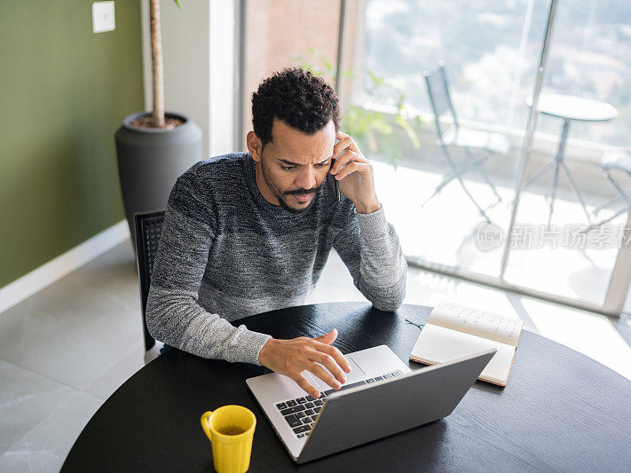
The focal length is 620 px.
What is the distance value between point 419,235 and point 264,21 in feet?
4.76

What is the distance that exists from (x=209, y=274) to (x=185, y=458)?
23.6 inches

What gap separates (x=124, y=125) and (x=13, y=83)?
0.50 meters

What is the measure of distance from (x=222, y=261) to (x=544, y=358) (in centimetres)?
79

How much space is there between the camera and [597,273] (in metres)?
3.17

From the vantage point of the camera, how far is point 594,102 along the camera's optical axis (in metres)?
2.80

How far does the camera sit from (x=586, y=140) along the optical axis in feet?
9.46

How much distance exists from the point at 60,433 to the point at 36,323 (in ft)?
2.45

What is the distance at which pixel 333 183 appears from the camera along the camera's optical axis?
159 cm

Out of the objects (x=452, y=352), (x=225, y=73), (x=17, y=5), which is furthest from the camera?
(x=225, y=73)

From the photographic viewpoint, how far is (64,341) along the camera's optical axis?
8.51ft

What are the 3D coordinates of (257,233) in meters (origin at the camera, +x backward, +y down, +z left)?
(-1.55, -0.01, 0.14)

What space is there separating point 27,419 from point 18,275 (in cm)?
89

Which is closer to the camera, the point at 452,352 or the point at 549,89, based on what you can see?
the point at 452,352

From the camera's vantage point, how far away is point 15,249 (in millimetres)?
2788

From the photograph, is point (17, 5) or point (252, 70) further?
point (252, 70)

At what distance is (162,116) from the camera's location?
2943mm

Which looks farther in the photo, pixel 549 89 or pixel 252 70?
pixel 252 70

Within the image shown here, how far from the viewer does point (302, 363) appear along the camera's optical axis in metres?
1.18

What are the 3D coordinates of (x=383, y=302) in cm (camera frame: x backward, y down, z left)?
(-154, 16, -17)

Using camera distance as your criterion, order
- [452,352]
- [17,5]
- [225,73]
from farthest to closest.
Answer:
[225,73] → [17,5] → [452,352]

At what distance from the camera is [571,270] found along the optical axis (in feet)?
10.5

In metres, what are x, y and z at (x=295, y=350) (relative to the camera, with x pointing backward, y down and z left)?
(-1.20, 0.22, 0.04)
